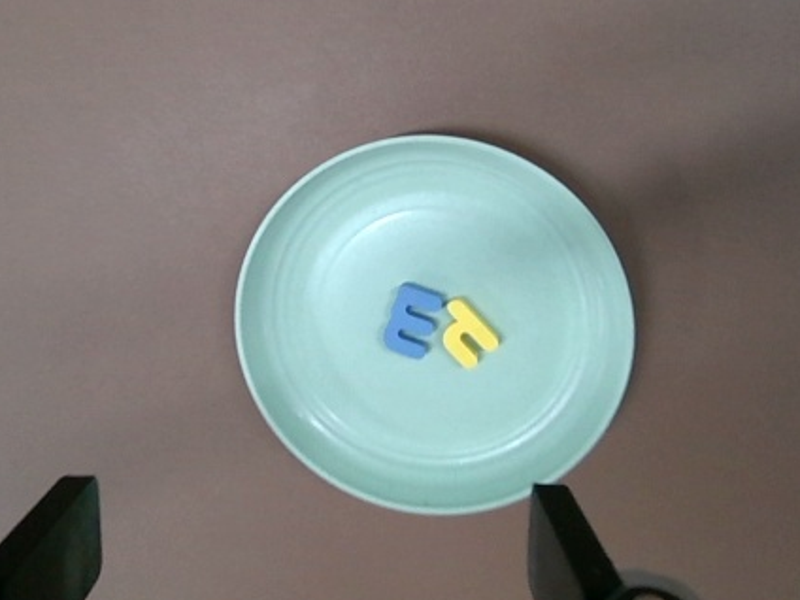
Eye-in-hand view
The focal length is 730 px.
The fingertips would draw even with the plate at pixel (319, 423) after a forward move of 23.3 cm.
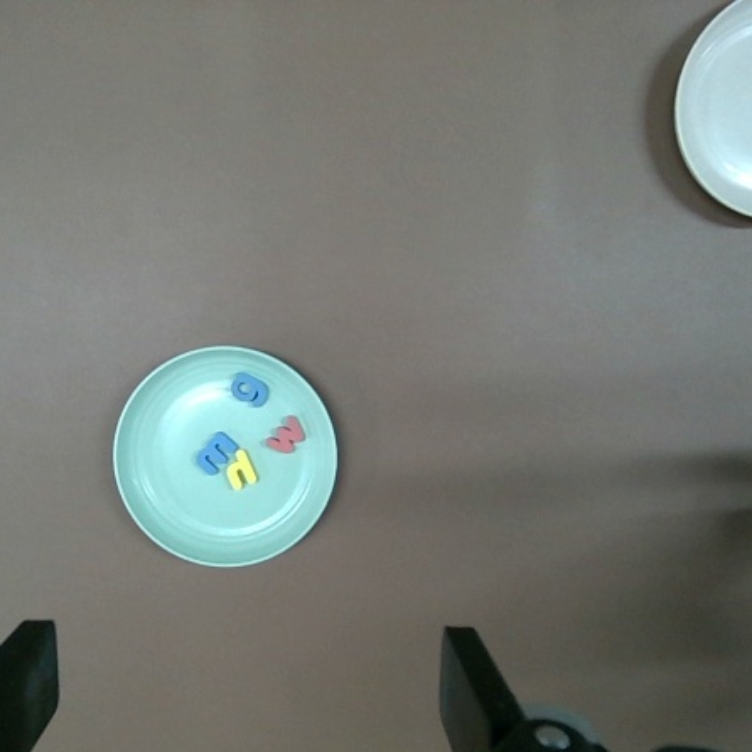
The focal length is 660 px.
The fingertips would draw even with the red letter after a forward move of 43.8 cm.
